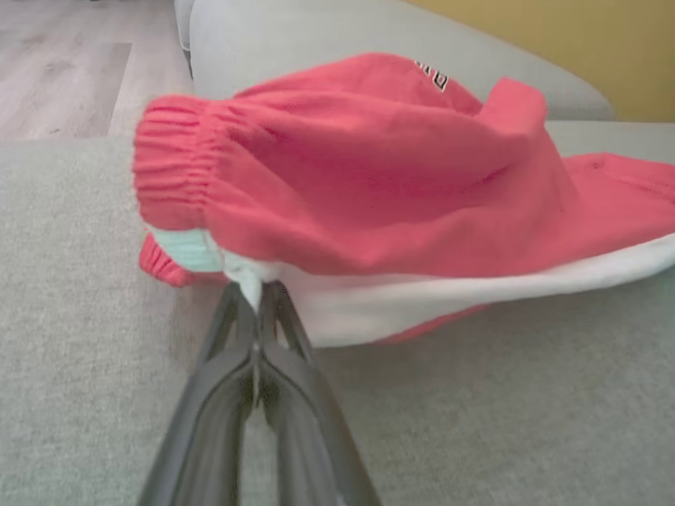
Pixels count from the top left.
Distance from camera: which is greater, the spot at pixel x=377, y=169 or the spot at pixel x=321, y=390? I'd go with the spot at pixel x=377, y=169.
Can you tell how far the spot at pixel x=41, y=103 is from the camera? I'd say 125.4 centimetres.
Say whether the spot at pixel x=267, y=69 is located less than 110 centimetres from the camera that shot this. Yes.
